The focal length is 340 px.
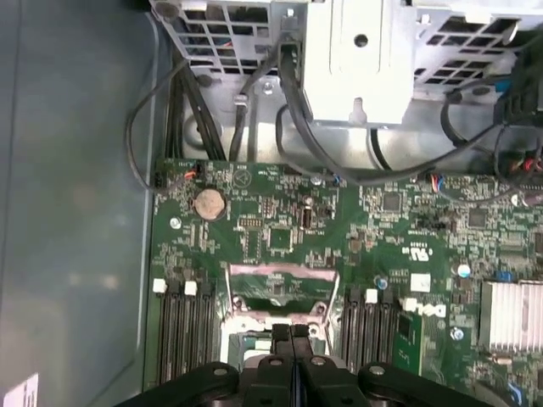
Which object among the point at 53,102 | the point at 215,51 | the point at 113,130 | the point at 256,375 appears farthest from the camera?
the point at 215,51

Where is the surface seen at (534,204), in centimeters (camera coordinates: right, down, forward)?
(17.8, -0.2, 22.4)

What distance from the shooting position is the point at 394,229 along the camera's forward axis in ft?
0.745

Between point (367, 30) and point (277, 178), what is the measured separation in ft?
0.355

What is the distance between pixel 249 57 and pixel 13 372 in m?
0.194

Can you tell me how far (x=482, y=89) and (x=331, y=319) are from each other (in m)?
0.193

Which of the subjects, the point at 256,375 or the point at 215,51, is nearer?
the point at 256,375

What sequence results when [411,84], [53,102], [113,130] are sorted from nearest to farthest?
[53,102]
[411,84]
[113,130]

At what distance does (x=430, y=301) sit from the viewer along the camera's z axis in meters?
0.226

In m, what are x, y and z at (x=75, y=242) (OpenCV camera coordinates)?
(-0.084, 0.015, 0.145)

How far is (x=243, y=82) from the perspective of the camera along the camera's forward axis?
24.8cm

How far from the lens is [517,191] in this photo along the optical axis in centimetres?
22.4

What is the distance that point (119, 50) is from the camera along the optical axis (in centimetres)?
17.4

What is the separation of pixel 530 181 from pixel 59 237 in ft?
0.897

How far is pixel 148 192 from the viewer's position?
0.735 feet

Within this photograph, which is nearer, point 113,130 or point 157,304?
point 113,130

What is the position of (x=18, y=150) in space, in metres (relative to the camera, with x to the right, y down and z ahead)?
(-0.080, -0.018, 0.106)

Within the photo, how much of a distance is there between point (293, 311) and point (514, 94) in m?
0.175

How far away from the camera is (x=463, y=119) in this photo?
0.240 meters

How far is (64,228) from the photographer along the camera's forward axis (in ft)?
0.446

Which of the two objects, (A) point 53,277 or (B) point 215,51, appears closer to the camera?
(A) point 53,277

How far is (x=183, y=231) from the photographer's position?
231 millimetres

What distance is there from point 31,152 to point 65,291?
6.1cm
